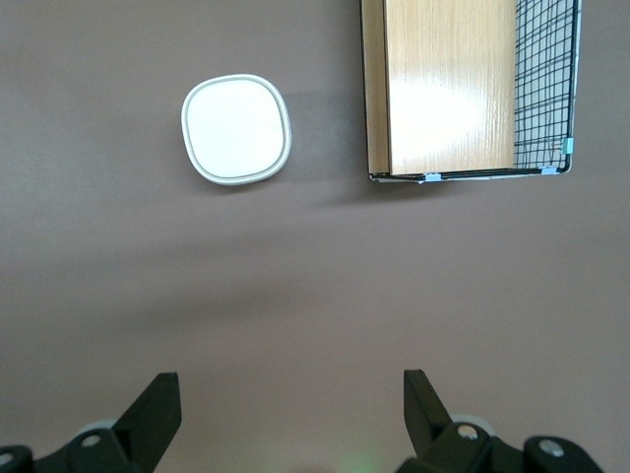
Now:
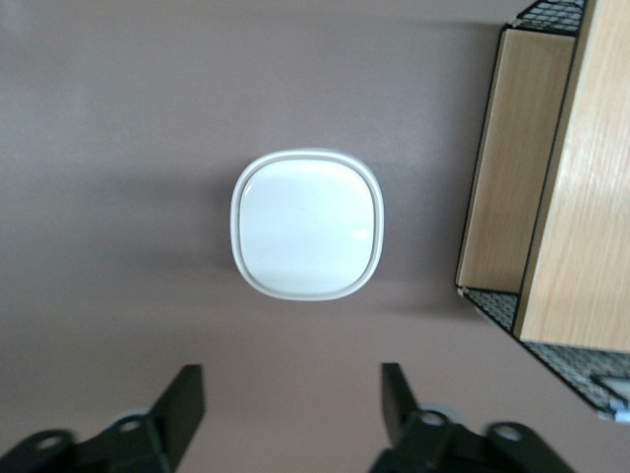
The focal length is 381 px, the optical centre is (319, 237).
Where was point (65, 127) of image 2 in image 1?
[53, 109]
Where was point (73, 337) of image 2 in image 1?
[87, 273]
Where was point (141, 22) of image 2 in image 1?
[96, 19]
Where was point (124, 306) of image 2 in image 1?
[122, 241]
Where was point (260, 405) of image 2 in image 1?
[242, 301]
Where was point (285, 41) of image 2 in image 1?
[205, 15]
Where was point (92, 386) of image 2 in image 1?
[108, 311]
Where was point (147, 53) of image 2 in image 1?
[105, 42]
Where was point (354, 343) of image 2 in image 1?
[304, 236]
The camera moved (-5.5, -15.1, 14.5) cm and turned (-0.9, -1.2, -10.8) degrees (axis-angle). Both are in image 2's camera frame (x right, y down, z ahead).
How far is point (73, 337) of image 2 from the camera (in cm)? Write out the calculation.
Same point in image 1: (87, 273)
Lens distortion: small
Corrected for the turn = (87, 273) rotated by (0.9, 1.2, 10.8) degrees = (96, 224)
Disparity in y = 224 − 337 = -113 px
Pixels from centre = 224 − 237 = -13 px
Depth = (focal length × move down − pixels from centre × move ahead) ÷ disparity = (381 × (-15.1) − (-13) × 14.5) ÷ (-113) = (-5753.1 − (-188.5)) ÷ (-113) = -5564.6 ÷ (-113) = 49.2 cm
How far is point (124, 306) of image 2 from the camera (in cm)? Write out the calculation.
Same point in image 1: (122, 241)
Lens distortion: small
Corrected for the turn = (122, 241) rotated by (0.9, 1.2, 10.8) degrees = (135, 199)
Disparity in y = 199 − 306 = -107 px
Pixels from centre = 199 − 237 = -38 px
Depth = (focal length × move down − pixels from centre × move ahead) ÷ disparity = (381 × (-15.1) − (-38) × 14.5) ÷ (-107) = (-5753.1 − (-551)) ÷ (-107) = -5202.1 ÷ (-107) = 48.6 cm
